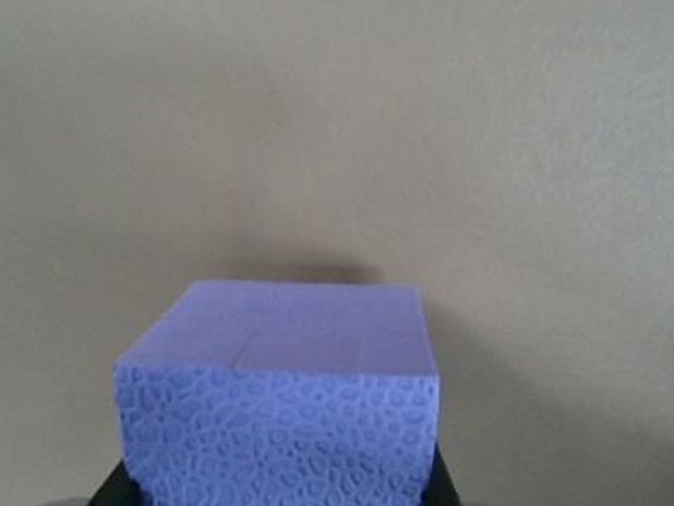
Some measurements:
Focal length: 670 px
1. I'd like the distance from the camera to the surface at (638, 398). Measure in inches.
Looks like 8.1 inches.
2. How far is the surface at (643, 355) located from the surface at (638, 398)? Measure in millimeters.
14 millimeters or so.
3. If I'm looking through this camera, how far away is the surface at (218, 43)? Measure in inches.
7.5 inches.
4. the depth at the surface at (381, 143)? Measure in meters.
About 0.193 meters from the camera.
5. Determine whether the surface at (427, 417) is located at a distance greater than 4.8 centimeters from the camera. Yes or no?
Yes.
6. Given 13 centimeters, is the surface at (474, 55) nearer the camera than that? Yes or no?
No.
